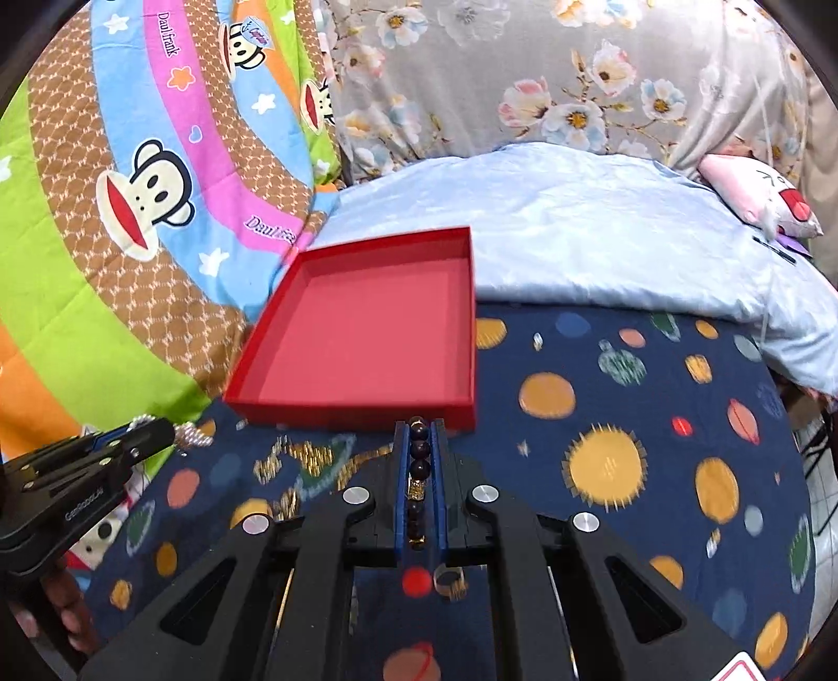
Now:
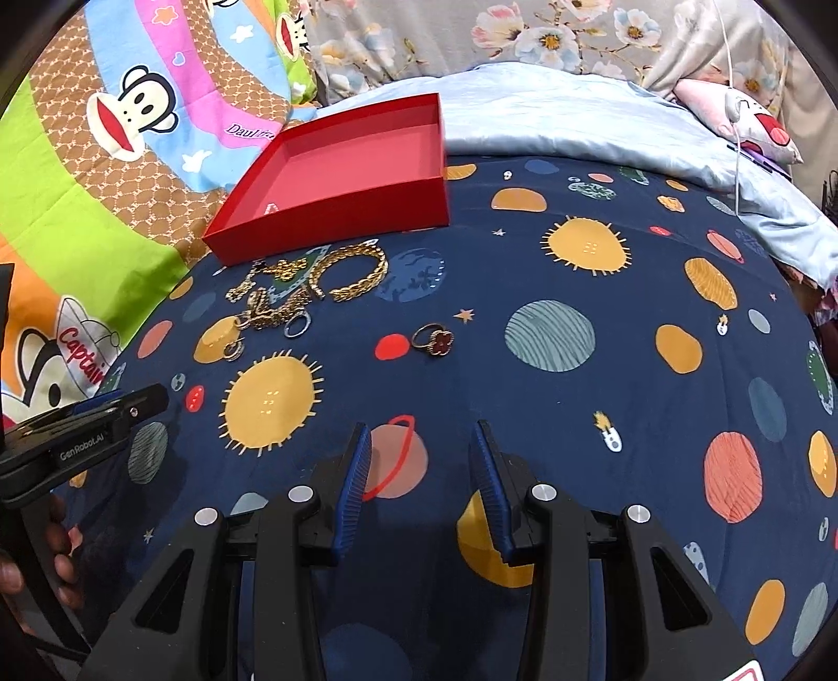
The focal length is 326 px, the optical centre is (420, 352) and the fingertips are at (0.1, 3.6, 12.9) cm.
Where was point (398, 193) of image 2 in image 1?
[426, 406]
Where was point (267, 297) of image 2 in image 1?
[297, 499]
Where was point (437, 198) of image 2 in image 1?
[466, 415]
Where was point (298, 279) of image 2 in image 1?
[325, 477]
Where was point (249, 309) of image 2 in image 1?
[279, 506]
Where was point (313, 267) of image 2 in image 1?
[340, 470]
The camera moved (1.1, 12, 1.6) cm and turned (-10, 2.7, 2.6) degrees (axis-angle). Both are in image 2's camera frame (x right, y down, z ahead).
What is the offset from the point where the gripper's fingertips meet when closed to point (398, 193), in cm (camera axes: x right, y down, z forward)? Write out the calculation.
Same point in image 1: (426, 406)
Lens distortion: too large to triangulate
Depth by eye ≈ 22.3 cm
Right of the camera ≈ -1.6 cm
Down from the camera ≈ -12.0 cm
From the fingertips = (right, down, depth) − fingertips = (-1.6, -12.0, 22.3) − (0.1, 3.6, 12.9) = (-1.7, -15.6, 9.4) cm
Is that point where the fingertips would close? no
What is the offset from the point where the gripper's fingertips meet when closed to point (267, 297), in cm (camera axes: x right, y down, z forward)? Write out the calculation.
Same point in image 1: (297, 499)
Lens distortion: too large to triangulate
Depth by eye ≈ 22.0 cm
Right of the camera ≈ -11.4 cm
Down from the camera ≈ -4.1 cm
From the fingertips = (right, down, depth) − fingertips = (-11.4, -4.1, 22.0) − (0.1, 3.6, 12.9) = (-11.5, -7.7, 9.1) cm
Is that point where the fingertips would close? no
